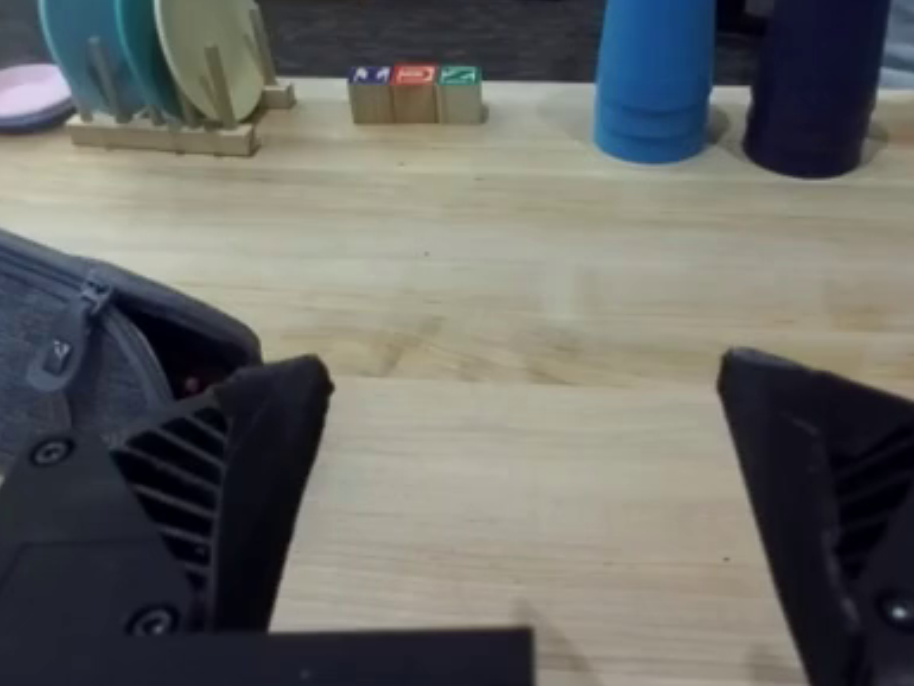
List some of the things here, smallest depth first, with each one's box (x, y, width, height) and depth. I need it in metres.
wooden mug stand: [66, 7, 231, 150]; 0.554 m
wooden letter block: [437, 66, 47, 57]; 0.576 m
wooden letter block: [392, 64, 45, 59]; 0.578 m
wooden letter block: [349, 66, 45, 60]; 0.578 m

